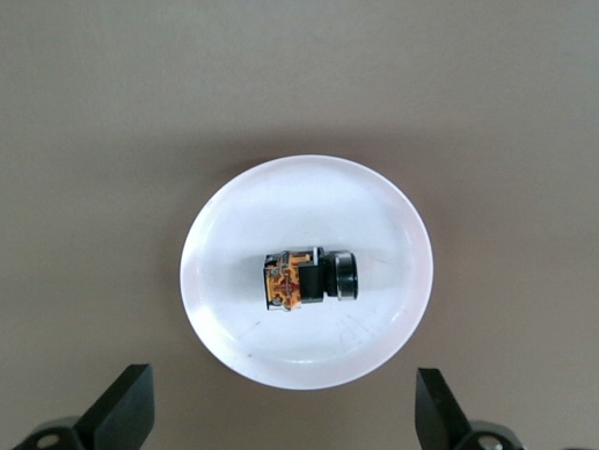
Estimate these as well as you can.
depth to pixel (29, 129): 12.1in
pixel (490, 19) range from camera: 11.9in
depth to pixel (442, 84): 12.3in
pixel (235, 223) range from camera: 13.1in
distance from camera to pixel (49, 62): 11.7in
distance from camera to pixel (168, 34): 11.6in
